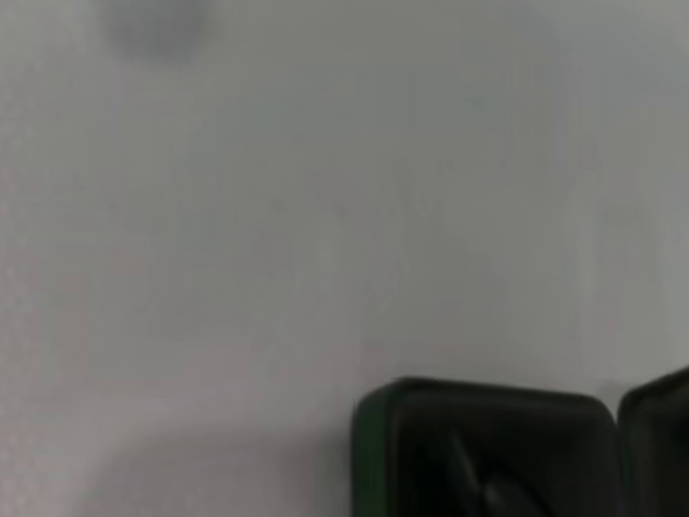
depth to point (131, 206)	0.176 metres
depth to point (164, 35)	0.188 metres
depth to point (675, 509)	0.190 metres
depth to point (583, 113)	0.242 metres
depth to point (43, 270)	0.165 metres
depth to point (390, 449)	0.175 metres
